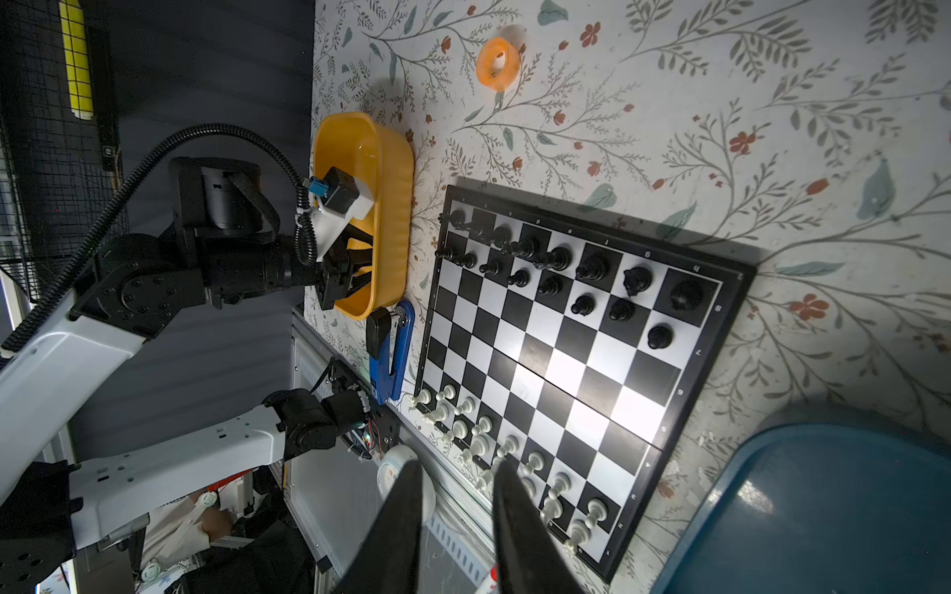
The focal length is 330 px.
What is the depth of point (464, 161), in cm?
37.8
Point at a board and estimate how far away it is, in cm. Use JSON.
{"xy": [566, 378], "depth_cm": 30.5}
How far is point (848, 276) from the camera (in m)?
0.194
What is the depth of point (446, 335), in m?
0.407
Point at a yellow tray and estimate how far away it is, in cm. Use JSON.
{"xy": [358, 147], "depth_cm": 50.2}
